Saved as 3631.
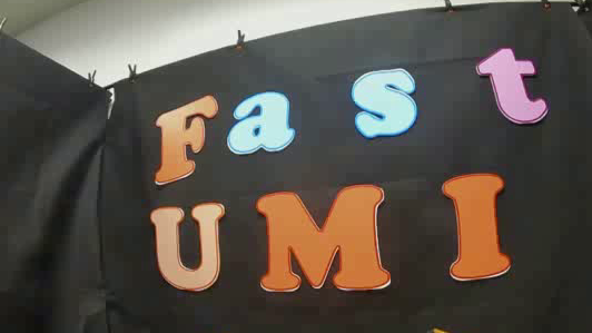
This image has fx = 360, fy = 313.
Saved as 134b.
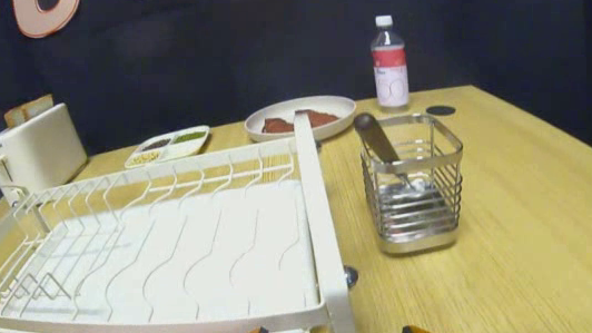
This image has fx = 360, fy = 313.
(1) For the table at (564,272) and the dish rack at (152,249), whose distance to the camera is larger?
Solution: The dish rack
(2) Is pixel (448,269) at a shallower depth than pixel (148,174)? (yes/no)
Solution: Yes
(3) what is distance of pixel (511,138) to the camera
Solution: 42.7 centimetres
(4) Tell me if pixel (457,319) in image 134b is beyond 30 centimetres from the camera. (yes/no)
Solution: No
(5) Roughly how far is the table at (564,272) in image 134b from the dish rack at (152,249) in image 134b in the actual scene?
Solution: 36.8 centimetres
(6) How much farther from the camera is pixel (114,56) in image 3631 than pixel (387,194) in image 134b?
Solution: 186.4 centimetres
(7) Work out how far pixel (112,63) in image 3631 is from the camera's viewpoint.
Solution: 209.2 centimetres
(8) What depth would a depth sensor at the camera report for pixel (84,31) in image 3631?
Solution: 239.2 centimetres
